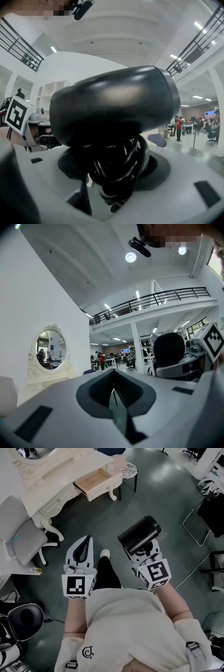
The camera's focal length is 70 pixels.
In this photo, does the hair dryer seen at (115,109) lie less than 0.09 m from the point the shot was taken from? (yes/no) -> Yes
What's the straight distance from the spot at (83,107) over to the hair dryer seen at (115,109) in metres? -> 0.032
Please give distance of the spot at (75,102) from the spot at (98,86). (Unit: metres) -> 0.028
Which is the more distant of the spot at (77,59) and the spot at (98,86)? -> spot at (77,59)
Would the spot at (81,96) be more than 0.03 m from the camera in this shot? (yes/no) -> Yes
